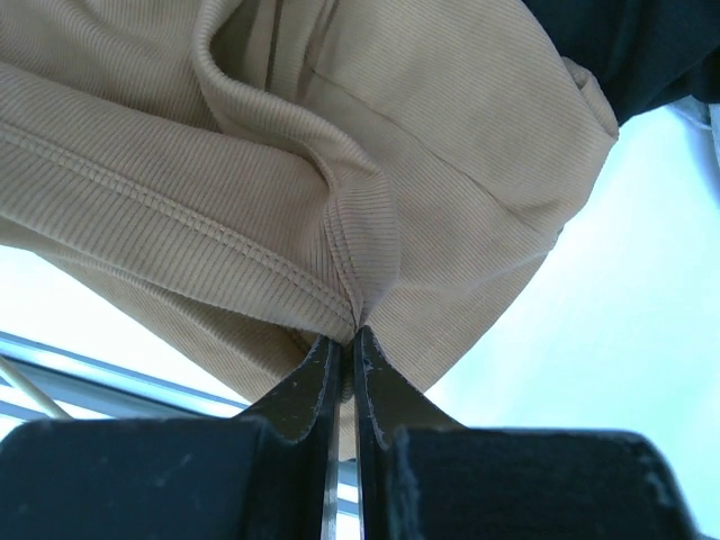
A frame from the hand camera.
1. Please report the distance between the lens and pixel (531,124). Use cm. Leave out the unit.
16.8
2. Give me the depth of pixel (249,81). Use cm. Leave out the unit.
17.8
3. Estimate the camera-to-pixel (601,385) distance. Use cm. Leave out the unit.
23.1
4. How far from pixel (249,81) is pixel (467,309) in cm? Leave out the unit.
14.2
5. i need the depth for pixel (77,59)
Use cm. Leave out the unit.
16.5
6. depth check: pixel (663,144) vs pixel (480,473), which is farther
pixel (663,144)
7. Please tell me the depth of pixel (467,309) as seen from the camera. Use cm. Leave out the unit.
21.7
